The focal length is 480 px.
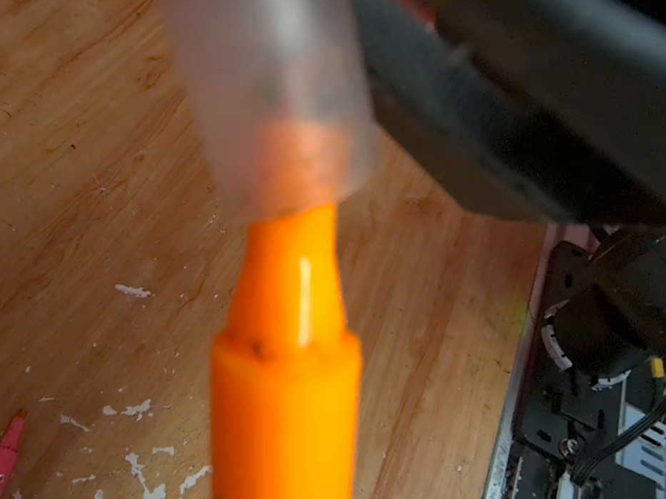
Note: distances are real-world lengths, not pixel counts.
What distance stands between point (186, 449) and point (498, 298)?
28.8 centimetres

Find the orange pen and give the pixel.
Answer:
(282, 492)

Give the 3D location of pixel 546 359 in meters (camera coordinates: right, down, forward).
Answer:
(0.168, 0.084, 0.412)

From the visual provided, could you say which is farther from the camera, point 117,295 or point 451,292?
point 451,292

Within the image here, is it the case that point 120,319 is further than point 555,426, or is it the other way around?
point 555,426

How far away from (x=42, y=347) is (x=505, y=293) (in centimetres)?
38.3

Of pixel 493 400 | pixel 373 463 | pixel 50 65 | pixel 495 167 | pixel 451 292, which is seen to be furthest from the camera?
pixel 50 65

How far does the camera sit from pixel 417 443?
355mm

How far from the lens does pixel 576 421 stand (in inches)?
15.17

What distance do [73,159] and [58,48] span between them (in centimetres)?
15.7

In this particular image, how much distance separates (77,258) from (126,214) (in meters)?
0.057

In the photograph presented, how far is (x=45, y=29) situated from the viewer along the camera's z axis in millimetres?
505

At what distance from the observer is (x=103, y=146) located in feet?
1.430

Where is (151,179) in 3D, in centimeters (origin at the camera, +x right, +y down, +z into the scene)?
(-16.9, -6.0, 42.7)

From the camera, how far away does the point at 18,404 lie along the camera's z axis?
0.977 feet

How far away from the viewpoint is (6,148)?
16.09 inches

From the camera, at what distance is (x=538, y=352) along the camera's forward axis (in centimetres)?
41.4

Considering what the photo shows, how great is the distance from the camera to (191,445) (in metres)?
0.313
